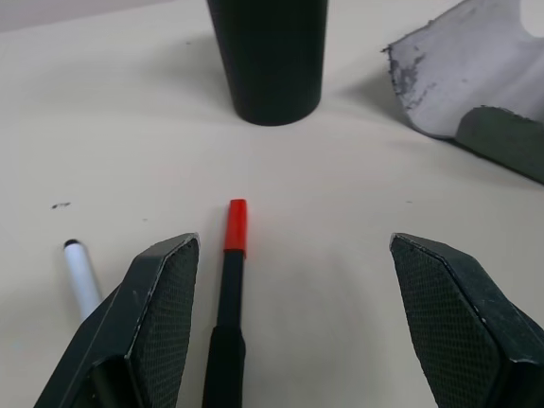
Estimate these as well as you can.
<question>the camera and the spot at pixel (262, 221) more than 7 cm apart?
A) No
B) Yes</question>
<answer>B)</answer>
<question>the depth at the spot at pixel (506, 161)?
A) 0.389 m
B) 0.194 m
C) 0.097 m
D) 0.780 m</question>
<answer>B)</answer>
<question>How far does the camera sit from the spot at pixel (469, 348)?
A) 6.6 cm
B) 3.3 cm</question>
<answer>A)</answer>
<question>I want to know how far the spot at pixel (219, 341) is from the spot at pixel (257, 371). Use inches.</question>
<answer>0.7 in.</answer>
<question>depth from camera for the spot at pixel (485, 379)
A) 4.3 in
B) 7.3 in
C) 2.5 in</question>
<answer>C)</answer>
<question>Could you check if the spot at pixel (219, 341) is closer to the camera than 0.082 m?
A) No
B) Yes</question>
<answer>A)</answer>
